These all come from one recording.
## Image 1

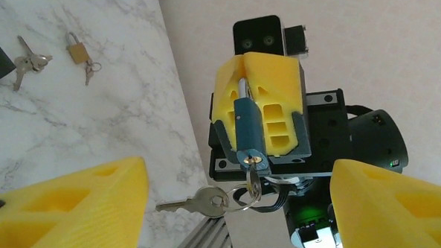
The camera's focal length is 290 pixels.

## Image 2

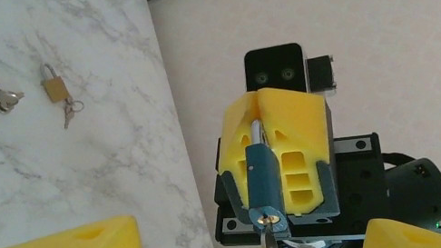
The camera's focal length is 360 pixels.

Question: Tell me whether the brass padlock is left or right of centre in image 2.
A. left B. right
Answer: A

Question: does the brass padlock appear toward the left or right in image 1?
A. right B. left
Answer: B

